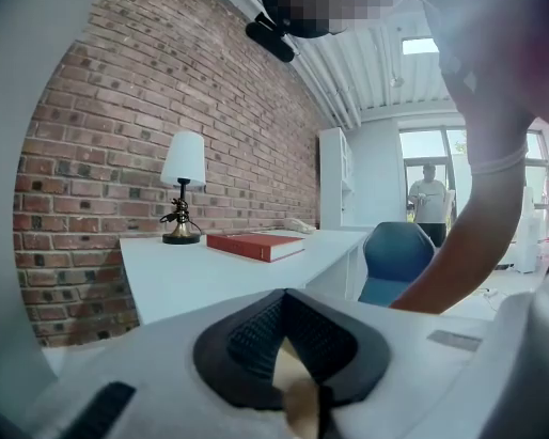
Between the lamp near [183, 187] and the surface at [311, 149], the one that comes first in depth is the lamp near [183, 187].
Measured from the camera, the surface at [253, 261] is 361 mm away.
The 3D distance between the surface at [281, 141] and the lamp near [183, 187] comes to 1009 mm.
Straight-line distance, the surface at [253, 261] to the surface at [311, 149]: 1786 mm.
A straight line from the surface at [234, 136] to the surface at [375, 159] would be 2679 mm long.
